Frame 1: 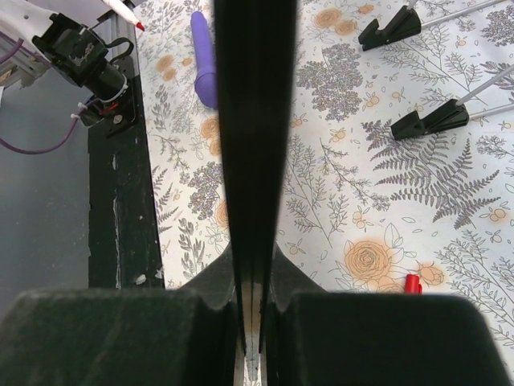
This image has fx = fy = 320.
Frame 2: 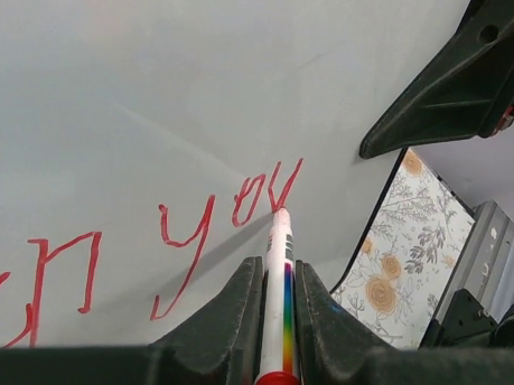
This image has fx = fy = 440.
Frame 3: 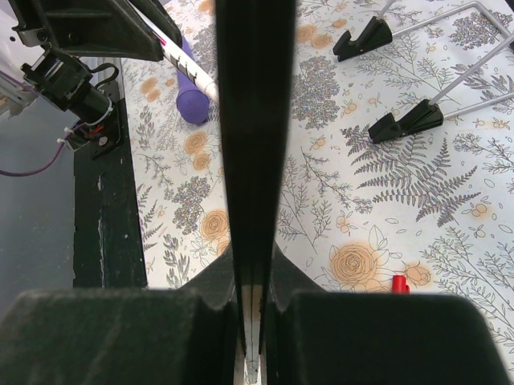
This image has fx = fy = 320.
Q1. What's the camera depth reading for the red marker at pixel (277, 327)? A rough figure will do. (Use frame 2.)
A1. approximately 4in

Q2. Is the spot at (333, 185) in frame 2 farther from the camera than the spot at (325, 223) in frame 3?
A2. no

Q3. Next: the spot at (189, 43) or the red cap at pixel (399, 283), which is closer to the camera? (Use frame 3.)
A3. the red cap at pixel (399, 283)

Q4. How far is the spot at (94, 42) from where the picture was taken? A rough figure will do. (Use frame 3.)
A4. approximately 8in

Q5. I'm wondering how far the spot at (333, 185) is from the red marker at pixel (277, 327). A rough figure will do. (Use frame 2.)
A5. approximately 6in

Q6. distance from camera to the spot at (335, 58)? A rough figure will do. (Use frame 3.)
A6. approximately 17in

